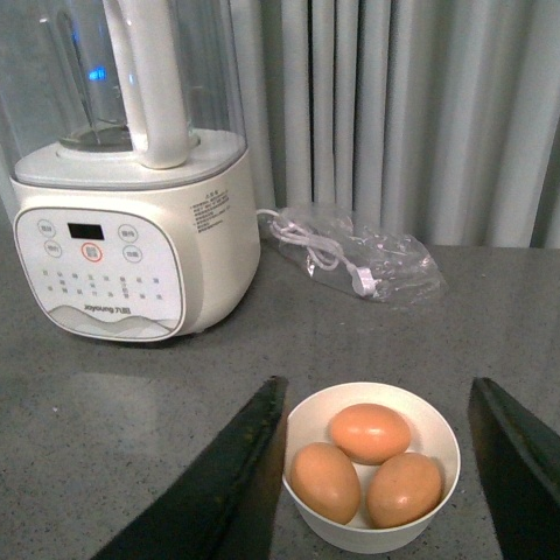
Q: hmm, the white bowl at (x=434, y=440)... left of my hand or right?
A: right
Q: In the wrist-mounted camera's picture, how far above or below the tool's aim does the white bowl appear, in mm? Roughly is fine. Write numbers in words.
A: one hundred eighty-four millimetres down
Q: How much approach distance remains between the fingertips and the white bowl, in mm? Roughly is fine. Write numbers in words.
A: one hundred forty-nine millimetres
